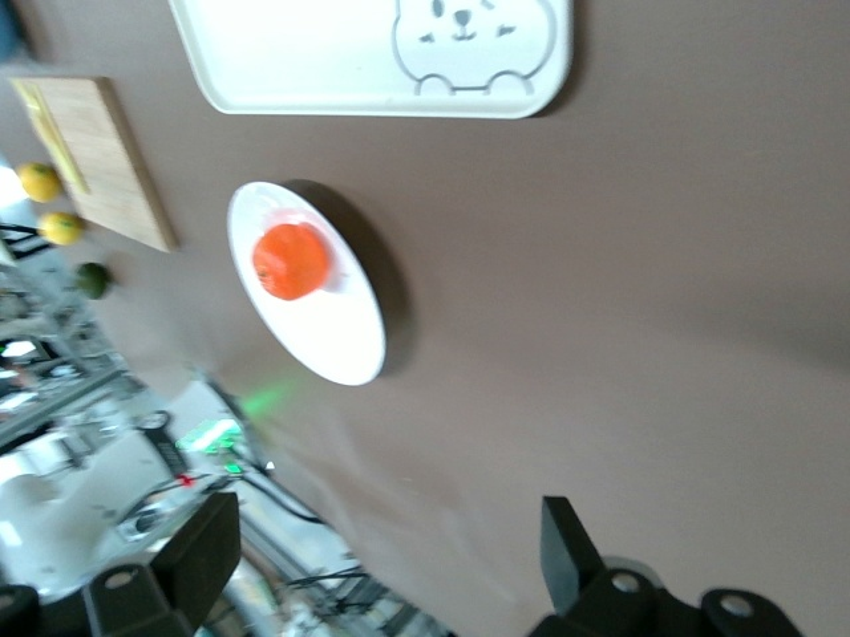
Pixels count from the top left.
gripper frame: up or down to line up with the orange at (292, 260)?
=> Up
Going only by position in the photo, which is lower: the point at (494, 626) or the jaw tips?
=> The point at (494, 626)
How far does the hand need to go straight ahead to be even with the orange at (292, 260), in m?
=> 0.316 metres
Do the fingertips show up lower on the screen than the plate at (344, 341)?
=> Yes
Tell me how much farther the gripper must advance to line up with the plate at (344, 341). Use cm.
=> 38.6 centimetres
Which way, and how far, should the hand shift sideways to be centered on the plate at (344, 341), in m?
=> 0.075 metres to the left
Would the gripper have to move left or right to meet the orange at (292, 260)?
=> Left
